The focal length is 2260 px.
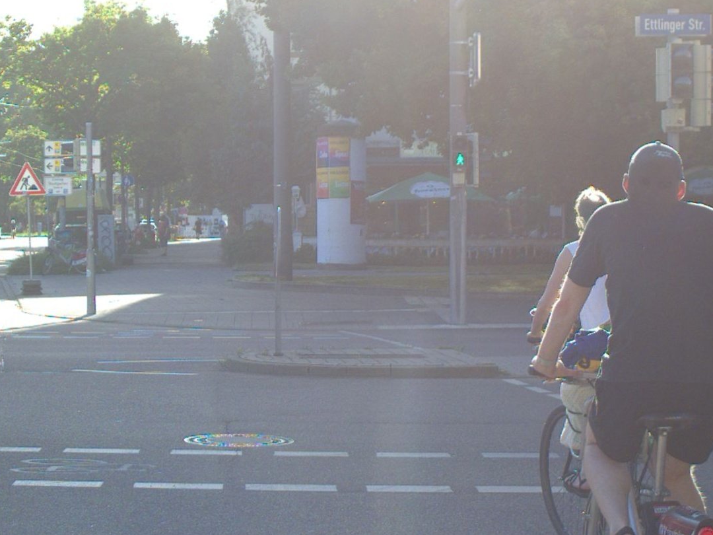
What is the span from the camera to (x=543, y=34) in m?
41.3

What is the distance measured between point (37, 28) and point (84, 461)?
6222 cm

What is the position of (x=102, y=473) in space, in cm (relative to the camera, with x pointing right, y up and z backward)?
(-155, -126, -1379)

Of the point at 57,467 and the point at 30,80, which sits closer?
the point at 57,467

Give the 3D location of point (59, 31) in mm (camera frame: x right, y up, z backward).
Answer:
(-9758, 7725, -74093)

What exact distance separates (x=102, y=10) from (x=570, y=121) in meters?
31.5

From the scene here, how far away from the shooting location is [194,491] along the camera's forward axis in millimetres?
13030

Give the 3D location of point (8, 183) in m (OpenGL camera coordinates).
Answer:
(-7.76, 1.86, -50.20)

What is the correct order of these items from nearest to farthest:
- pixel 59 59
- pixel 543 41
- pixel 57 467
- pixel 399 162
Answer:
pixel 57 467 < pixel 543 41 < pixel 59 59 < pixel 399 162

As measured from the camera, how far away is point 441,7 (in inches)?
1682

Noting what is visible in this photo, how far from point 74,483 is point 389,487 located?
1.87m

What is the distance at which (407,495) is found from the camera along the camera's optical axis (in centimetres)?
1304

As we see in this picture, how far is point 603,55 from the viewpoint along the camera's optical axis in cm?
4146

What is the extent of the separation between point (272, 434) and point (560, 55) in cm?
2548

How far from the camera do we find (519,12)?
41711 mm

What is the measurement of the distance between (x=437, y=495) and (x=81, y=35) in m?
61.2

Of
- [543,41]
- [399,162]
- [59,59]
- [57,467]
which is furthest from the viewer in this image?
[399,162]

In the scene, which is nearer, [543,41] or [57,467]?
[57,467]

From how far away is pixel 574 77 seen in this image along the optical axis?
4191 centimetres

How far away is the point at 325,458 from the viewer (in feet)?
48.7

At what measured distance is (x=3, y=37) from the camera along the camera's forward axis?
246ft

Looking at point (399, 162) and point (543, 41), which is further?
point (399, 162)

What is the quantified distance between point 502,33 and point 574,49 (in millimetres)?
4036
